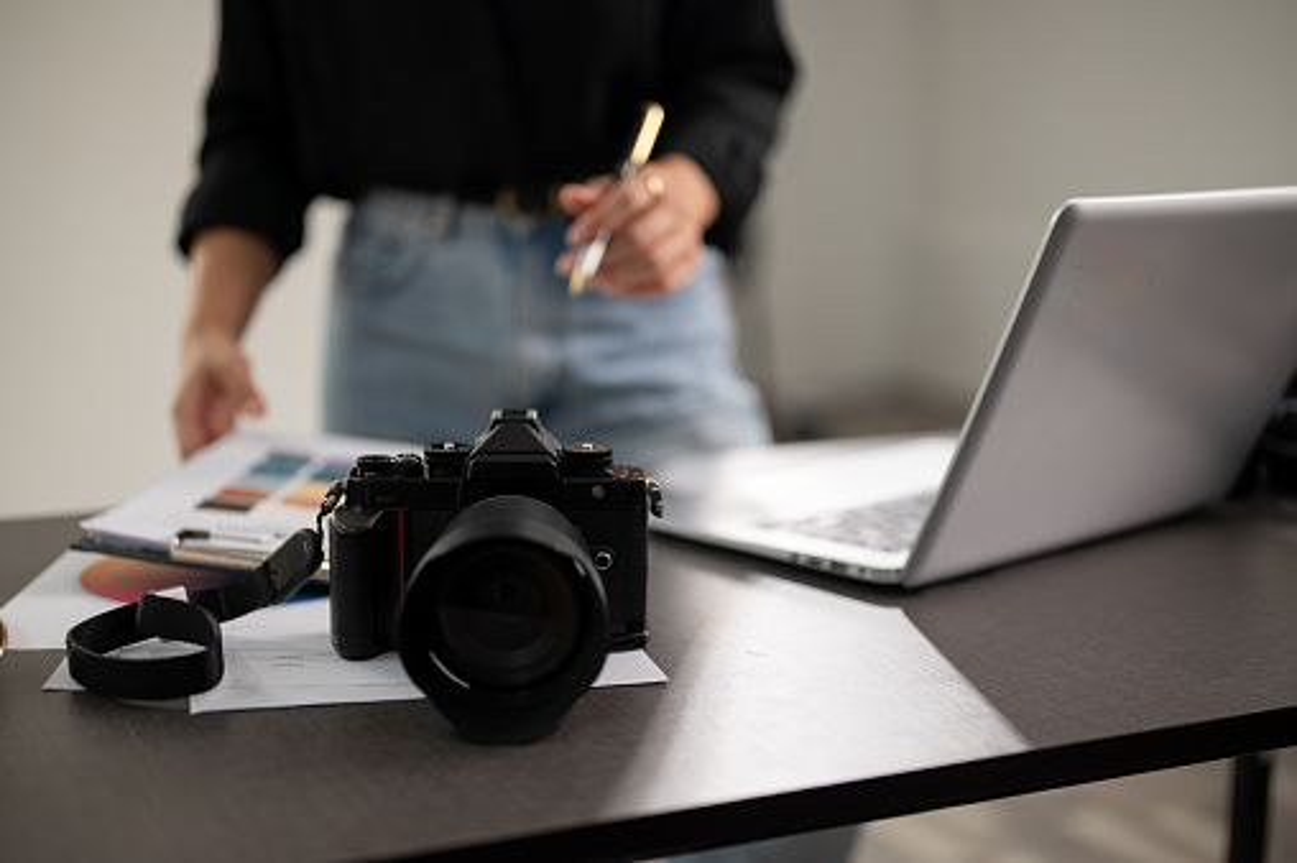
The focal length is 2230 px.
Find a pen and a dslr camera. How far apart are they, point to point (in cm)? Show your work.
Pen: pixel (624, 174), depth ~ 126.1 cm
Dslr camera: pixel (494, 573), depth ~ 89.3 cm
Offset across the image ~ 20.8 cm
Depth offset = 126.1 - 89.3 = 36.8 cm
Straight-line distance = sqrt(offset across the image**2 + depth offset**2) = sqrt(20.8**2 + 36.8**2) = 42.3 cm
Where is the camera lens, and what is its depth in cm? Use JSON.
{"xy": [504, 621], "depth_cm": 90.0}
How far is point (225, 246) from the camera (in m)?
1.392
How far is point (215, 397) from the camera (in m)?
1.307
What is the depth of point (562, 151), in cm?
139.8
